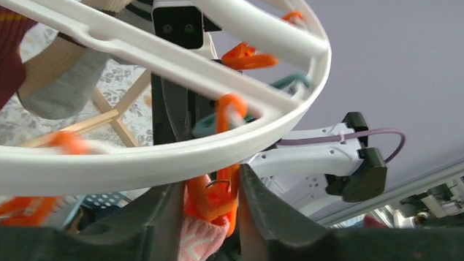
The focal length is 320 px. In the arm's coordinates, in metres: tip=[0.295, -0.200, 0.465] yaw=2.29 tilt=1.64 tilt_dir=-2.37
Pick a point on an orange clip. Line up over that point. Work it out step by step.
Orange clip: at (220, 199)
Where the gripper would land: (211, 165)
Error right in the image ≈ 0.006 m
Error up in the image ≈ -0.016 m
Image right, in the arm's axes = (cos(yaw), sin(yaw)) = (cos(2.29), sin(2.29)) = (-0.659, 0.752)
Image up, in the arm's axes = (-sin(yaw), cos(yaw)) = (-0.752, -0.659)
Move = error right × image right + error up × image up = 0.006 × (-0.659, 0.752) + (-0.016) × (-0.752, -0.659) = (0.008, 0.015) m
Goal = tip + move = (0.295, -0.200) + (0.008, 0.015) = (0.303, -0.185) m
Length of the move = √(0.008² + 0.015²) = 0.017 m
Already lined up (within 0.02 m)? 0.017 < 0.02, so yes
